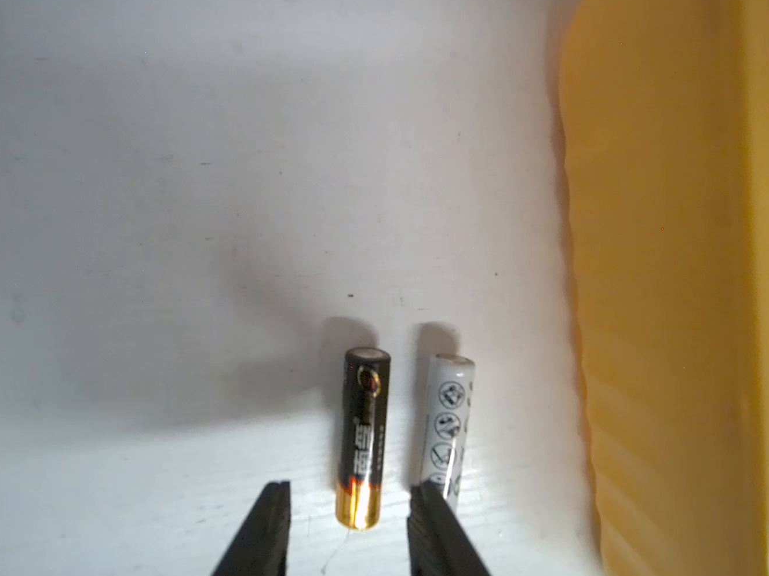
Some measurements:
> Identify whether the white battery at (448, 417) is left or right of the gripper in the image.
Right.
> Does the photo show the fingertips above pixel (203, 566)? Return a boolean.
True.
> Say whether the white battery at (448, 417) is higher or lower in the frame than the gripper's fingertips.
Higher.
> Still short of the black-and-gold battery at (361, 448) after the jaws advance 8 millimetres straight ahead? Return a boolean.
True
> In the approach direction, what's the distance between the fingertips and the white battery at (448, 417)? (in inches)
1.0 inches.
